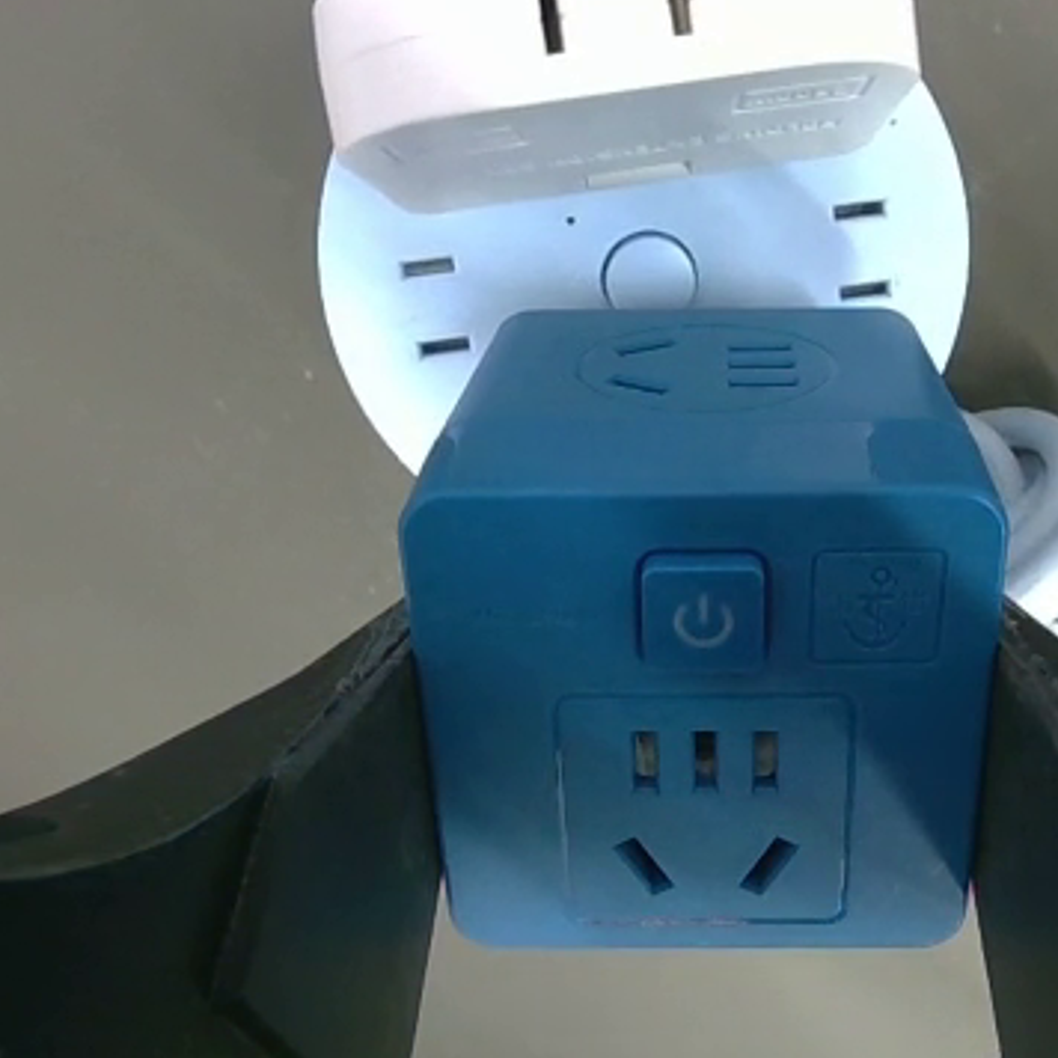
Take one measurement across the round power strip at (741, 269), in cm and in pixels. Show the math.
Real size: about 9.8 cm
Endpoints: (328, 322), (968, 240)
Size in the image = sqrt((968 - 328)^2 + (322 - 240)^2) = 645 px
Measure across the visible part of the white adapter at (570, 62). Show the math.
Real size: about 6.2 cm
Endpoints: (326, 97), (914, 13)
Size in the image = sqrt((914 - 326)^2 + (97 - 13)^2) = 594 px
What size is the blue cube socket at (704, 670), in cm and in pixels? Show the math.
Real size: about 7.6 cm
Endpoints: (704, 313), (704, 943)
Size in the image = 943 - 313 = 630 px
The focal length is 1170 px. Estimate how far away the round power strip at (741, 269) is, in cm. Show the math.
Depth = focal length * real size / size in the image = 1170 * 9.8 / 645 = 17.8 cm
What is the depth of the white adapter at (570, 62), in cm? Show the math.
Depth = focal length * real size / size in the image = 1170 * 6.2 / 594 = 12.2 cm
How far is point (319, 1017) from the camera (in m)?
0.092
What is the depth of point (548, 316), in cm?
15.6
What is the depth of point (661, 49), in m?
0.117
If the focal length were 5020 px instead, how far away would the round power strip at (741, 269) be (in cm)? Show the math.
Depth = focal length * real size / size in the image = 5020 * 9.8 / 645 = 76.3 cm
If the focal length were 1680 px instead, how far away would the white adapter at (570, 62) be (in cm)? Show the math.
Depth = focal length * real size / size in the image = 1680 * 6.2 / 594 = 17.5 cm
